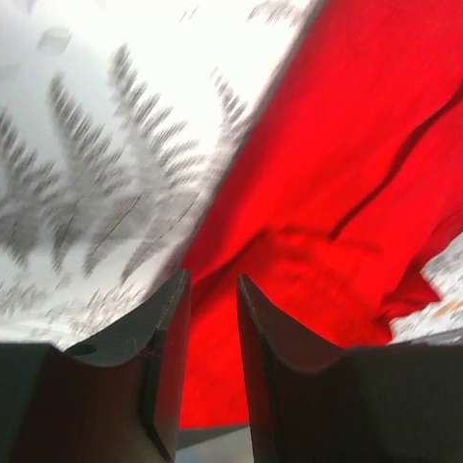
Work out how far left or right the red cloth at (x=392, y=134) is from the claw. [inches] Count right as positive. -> +3.2
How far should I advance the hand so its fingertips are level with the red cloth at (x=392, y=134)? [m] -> 0.061
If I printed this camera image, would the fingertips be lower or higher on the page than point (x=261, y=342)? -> higher
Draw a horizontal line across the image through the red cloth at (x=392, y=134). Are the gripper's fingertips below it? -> yes
